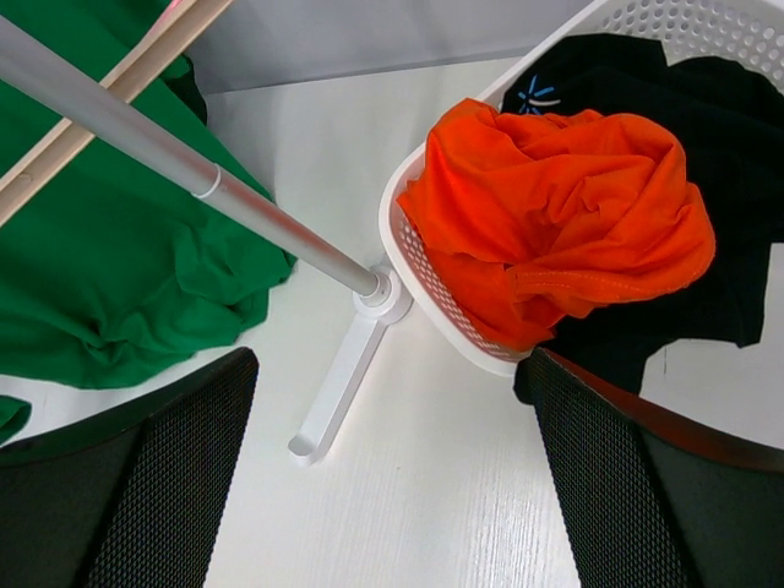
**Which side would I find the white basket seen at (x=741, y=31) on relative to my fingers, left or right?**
Right, I think.

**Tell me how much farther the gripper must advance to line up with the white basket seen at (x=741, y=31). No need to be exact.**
Roughly 33 cm ahead of the tips.

